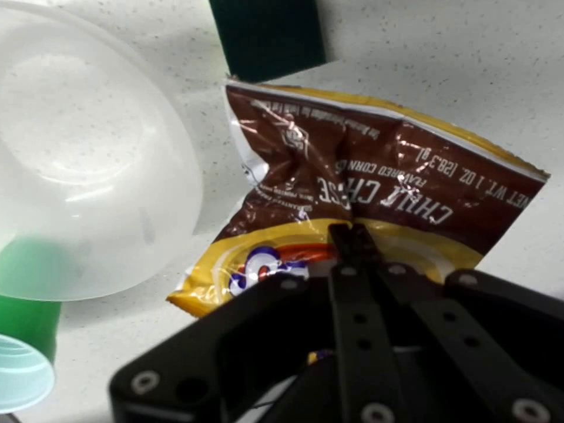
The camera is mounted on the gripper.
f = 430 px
Input: Which is farther from the spot the photo was taken from, the spot at (501, 405) or the spot at (404, 128)?
Output: the spot at (404, 128)
Input: Which is farther from the spot the photo was taken from, the spot at (443, 204) or the spot at (69, 351)?
Output: the spot at (69, 351)
Input: Which is farther from the spot the photo was taken from, the spot at (400, 151) or the spot at (58, 241)?
Output: the spot at (58, 241)
